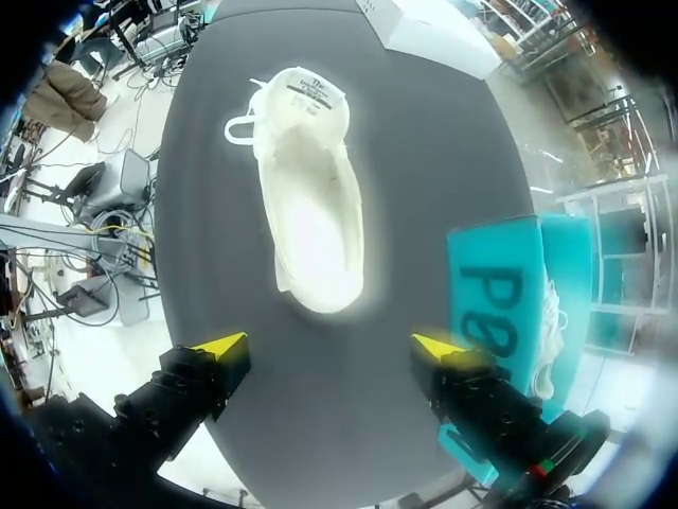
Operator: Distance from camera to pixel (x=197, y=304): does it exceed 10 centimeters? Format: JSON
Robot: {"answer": true}
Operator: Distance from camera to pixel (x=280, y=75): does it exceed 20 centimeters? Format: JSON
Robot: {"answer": false}
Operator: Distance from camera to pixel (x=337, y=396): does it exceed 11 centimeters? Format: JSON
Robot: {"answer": true}
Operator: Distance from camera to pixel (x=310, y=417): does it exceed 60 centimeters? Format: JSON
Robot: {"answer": false}
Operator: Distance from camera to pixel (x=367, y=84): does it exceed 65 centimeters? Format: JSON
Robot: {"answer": false}
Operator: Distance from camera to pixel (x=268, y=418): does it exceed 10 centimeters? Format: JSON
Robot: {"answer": true}
